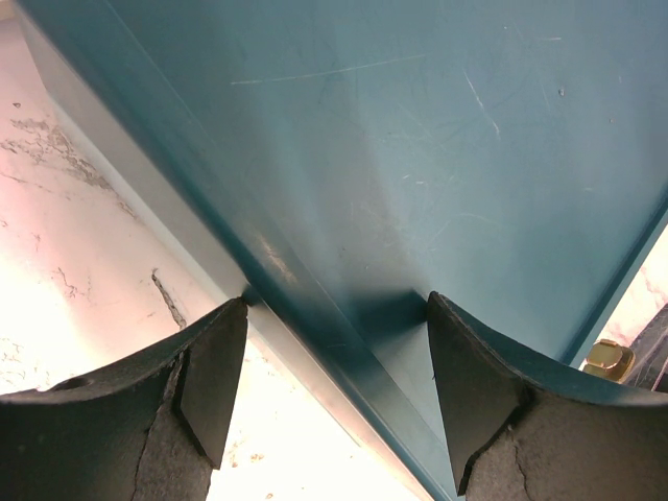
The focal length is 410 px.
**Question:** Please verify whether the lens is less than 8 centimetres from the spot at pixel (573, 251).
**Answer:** No.

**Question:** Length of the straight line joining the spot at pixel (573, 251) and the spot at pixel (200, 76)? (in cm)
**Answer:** Roughly 18.2 centimetres.

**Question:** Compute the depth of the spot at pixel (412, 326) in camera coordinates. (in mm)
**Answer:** Roughly 148 millimetres.

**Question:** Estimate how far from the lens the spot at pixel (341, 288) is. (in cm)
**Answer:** Roughly 13.1 centimetres.

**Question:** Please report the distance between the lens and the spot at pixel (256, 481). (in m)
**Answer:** Roughly 0.291 metres.

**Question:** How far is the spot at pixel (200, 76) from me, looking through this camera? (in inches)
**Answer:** Roughly 4.2 inches.

